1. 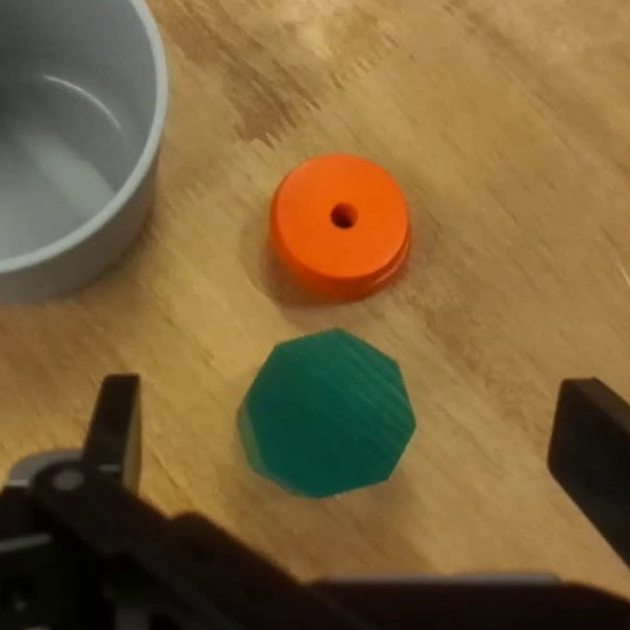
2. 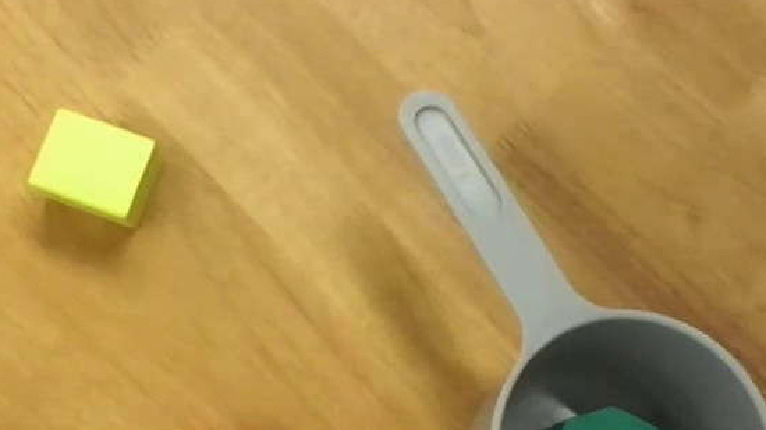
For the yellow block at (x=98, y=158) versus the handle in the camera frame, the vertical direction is up.
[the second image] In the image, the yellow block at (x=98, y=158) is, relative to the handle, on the left.
